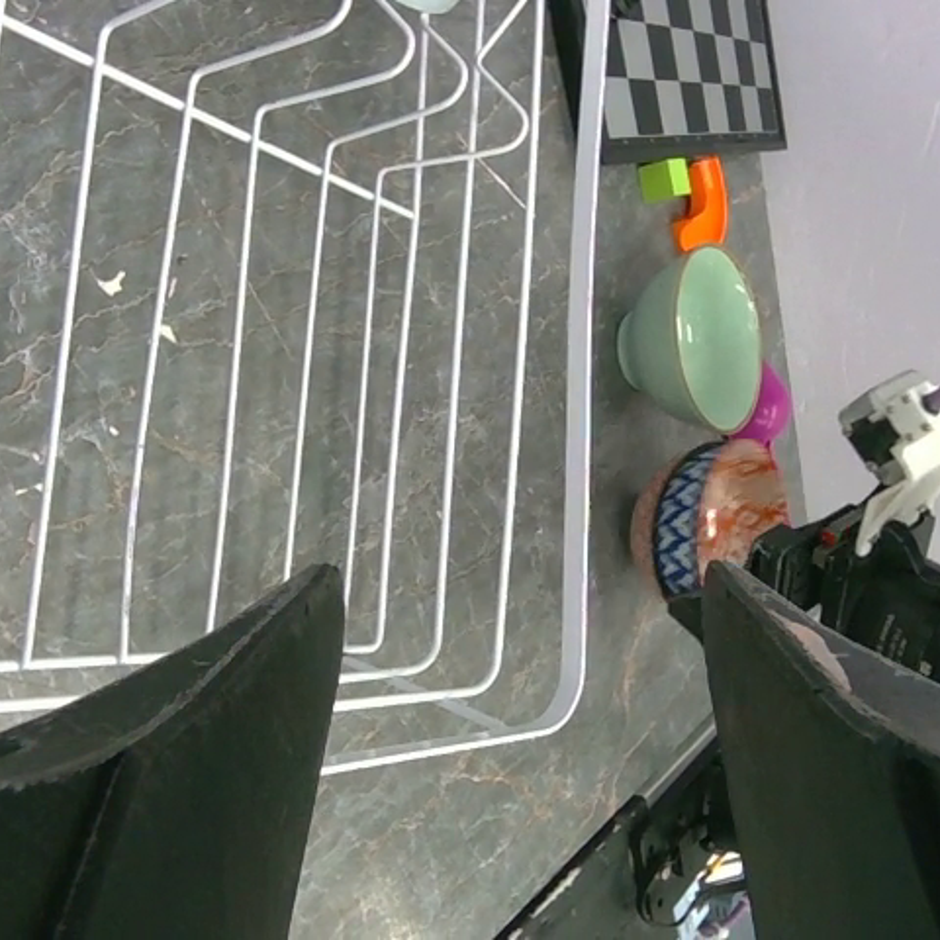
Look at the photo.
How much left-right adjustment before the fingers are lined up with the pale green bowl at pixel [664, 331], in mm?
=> Right: 82 millimetres
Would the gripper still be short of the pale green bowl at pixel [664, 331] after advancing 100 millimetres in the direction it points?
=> Yep
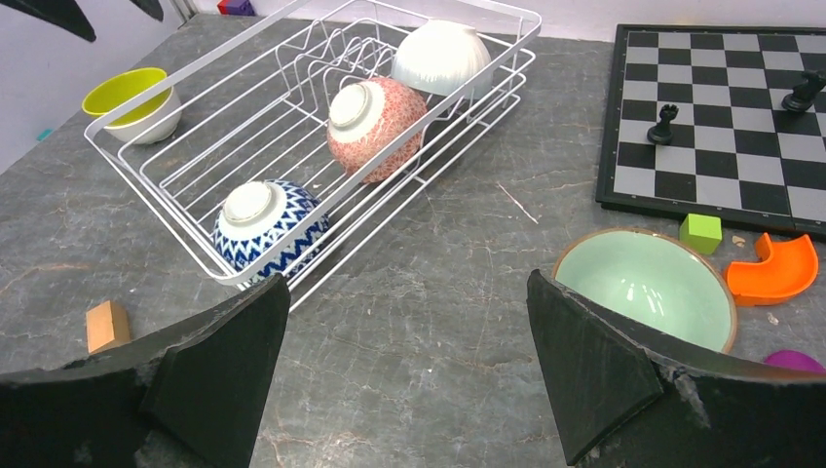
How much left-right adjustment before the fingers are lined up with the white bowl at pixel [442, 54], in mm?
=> Right: 34 millimetres
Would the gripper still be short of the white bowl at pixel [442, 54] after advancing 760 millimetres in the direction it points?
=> Nope
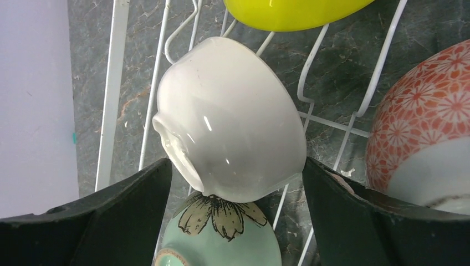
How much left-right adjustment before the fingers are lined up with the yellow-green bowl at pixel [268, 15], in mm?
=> Right: 18 millimetres
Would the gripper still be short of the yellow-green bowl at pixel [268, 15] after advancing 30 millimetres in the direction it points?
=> Yep
